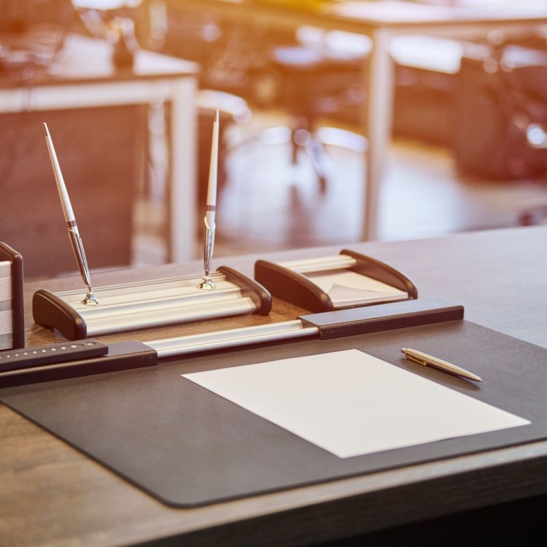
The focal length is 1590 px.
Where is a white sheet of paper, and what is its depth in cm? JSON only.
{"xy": [352, 401], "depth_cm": 157.3}
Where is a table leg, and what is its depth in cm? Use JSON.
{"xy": [377, 127], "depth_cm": 451.7}
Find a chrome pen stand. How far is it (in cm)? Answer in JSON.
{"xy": [149, 305], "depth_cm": 178.3}
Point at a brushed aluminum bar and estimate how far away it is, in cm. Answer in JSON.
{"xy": [168, 316], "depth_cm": 177.6}
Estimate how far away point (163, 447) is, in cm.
146.0
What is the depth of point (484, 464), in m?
1.452
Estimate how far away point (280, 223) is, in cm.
528.9
